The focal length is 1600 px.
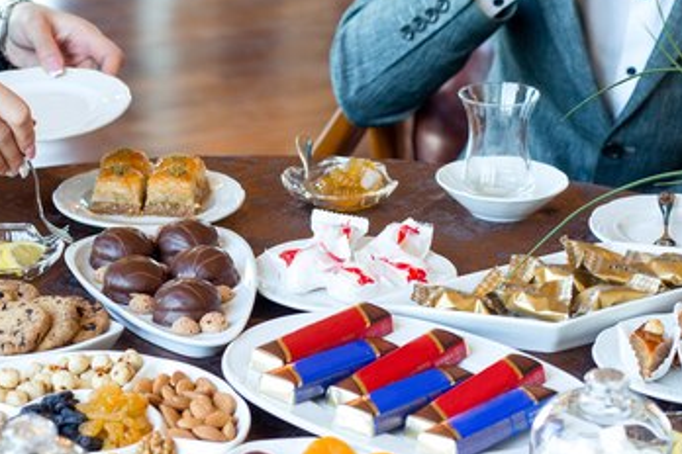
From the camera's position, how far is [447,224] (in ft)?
6.90

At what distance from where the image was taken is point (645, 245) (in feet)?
6.33

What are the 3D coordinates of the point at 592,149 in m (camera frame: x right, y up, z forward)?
(0.40, 0.12, 2.57)

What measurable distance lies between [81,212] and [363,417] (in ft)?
2.37

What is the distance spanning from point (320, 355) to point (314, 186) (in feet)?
1.87

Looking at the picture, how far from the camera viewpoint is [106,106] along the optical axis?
2214mm

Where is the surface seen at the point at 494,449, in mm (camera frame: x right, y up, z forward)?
(142, -206, 1488)

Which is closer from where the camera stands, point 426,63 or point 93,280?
point 93,280

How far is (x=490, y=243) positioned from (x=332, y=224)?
0.23m

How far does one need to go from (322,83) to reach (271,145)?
0.66 m

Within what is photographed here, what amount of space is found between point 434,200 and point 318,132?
270 cm

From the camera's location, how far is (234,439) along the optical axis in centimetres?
147

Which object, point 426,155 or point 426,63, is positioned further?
point 426,155

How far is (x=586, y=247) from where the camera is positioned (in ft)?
6.11

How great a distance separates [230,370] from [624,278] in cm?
49

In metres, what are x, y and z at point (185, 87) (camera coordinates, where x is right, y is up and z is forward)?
(-0.52, 0.47, 5.31)

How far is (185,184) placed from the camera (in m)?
2.08

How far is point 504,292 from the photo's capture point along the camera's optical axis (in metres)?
1.78

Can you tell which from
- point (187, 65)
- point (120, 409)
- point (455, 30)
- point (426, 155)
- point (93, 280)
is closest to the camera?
point (120, 409)

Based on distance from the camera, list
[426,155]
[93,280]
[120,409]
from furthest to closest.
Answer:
1. [426,155]
2. [93,280]
3. [120,409]

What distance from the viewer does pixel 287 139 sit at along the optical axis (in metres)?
4.79

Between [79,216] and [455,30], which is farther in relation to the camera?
[455,30]

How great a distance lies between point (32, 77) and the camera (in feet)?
7.48
